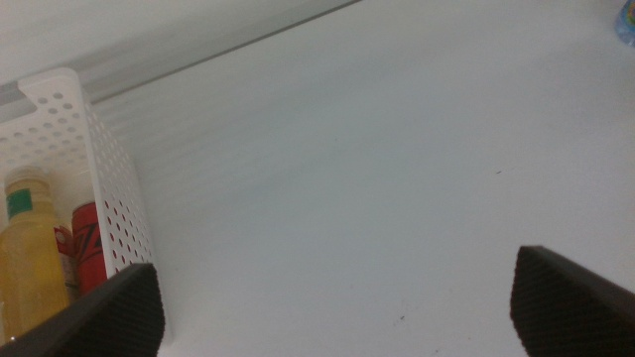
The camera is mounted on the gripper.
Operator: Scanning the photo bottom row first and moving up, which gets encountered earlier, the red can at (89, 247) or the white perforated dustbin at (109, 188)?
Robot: the red can
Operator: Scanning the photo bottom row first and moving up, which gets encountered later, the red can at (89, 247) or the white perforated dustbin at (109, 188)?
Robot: the white perforated dustbin
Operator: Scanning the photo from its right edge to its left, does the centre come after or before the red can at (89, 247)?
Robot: before
